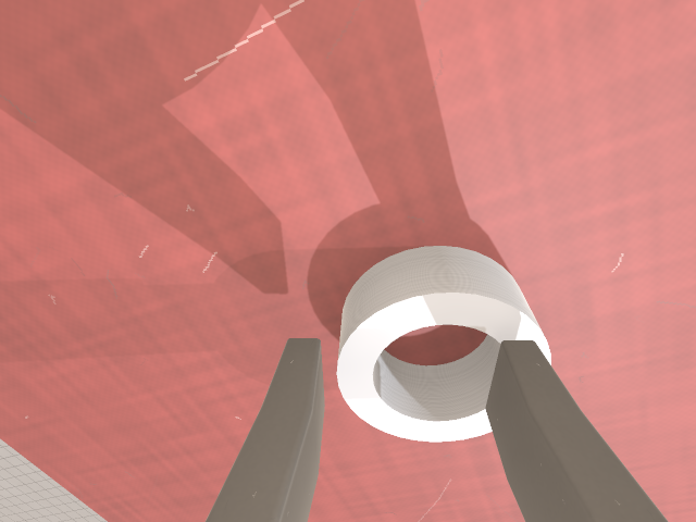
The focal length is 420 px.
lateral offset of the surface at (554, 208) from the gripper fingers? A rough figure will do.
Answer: 0.03 meters to the right
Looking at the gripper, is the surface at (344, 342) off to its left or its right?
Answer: Left
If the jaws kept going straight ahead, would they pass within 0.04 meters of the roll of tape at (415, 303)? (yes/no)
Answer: Yes
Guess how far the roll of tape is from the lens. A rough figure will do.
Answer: 0.09 meters
